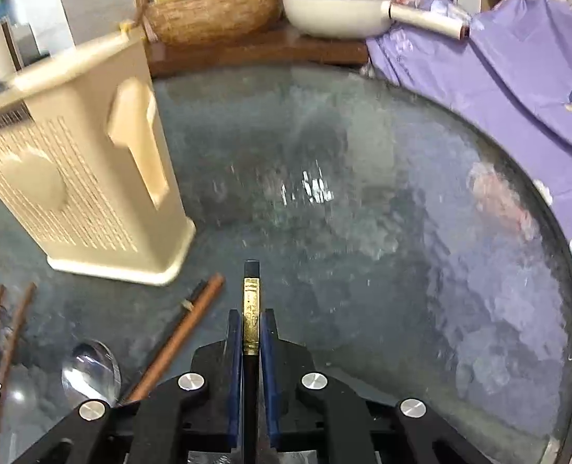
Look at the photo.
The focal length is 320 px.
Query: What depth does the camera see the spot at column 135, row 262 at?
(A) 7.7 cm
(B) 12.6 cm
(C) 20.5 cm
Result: C
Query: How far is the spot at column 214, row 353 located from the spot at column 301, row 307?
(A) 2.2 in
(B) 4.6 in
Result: B
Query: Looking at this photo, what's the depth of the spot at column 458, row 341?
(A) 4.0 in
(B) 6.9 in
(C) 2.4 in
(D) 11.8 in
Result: B
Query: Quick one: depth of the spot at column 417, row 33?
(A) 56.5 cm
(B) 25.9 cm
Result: A
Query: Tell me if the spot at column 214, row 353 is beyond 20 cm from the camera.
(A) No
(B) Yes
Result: A
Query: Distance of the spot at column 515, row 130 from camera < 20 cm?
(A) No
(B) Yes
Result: A
